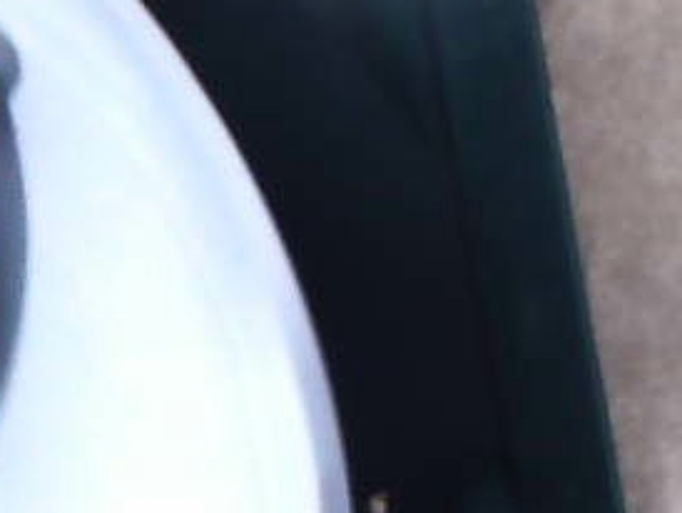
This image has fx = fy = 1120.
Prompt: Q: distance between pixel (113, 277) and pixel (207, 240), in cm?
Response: 1.7

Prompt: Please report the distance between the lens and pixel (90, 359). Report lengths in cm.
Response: 15.5

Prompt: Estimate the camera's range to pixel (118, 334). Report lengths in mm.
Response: 153

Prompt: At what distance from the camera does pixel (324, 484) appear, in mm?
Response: 117

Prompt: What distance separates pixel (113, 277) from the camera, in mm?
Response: 153

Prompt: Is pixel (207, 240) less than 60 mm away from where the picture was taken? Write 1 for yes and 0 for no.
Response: 0

